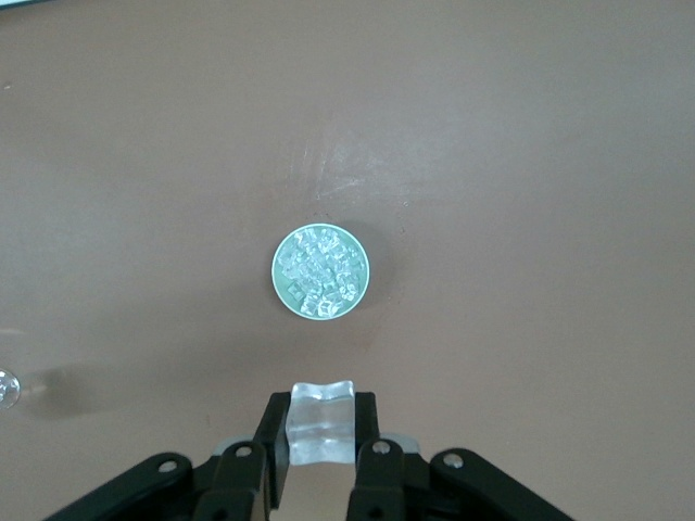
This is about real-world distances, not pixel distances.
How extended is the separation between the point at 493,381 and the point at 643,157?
39.9 centimetres

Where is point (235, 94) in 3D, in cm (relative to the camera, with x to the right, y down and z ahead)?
(-16.5, -24.0, 59.9)

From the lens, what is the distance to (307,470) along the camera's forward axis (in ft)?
2.206

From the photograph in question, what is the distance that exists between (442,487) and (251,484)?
4.7 cm

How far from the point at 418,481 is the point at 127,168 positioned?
640mm

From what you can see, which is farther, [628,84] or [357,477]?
[628,84]

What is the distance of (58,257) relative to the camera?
62.9cm

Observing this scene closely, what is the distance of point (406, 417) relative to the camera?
0.661 meters

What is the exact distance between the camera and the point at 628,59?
1.943 feet

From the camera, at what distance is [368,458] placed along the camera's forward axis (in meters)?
0.112

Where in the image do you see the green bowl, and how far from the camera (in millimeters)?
(320, 272), 594 millimeters

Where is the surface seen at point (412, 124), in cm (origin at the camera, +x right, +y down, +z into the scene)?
(8.9, -19.9, 60.4)

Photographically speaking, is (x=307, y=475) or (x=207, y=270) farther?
(x=307, y=475)

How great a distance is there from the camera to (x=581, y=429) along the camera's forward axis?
0.664 metres

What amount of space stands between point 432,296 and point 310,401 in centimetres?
50.5

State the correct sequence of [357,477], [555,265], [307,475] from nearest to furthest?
1. [357,477]
2. [555,265]
3. [307,475]

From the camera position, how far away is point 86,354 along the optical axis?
648 mm

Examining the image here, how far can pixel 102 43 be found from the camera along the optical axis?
1.936 ft
